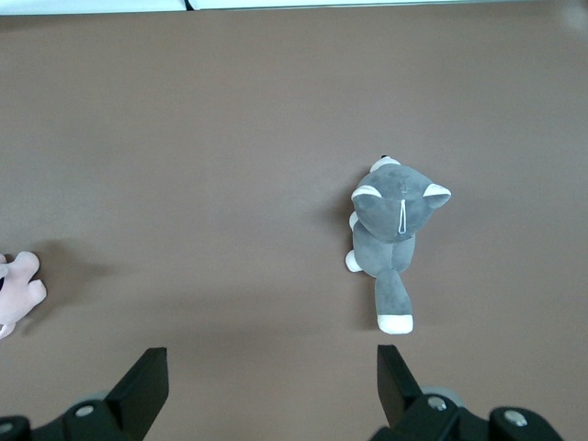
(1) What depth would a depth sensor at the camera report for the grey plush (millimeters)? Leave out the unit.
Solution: 514
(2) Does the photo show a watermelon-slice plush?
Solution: No.
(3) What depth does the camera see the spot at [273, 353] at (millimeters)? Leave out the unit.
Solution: 638
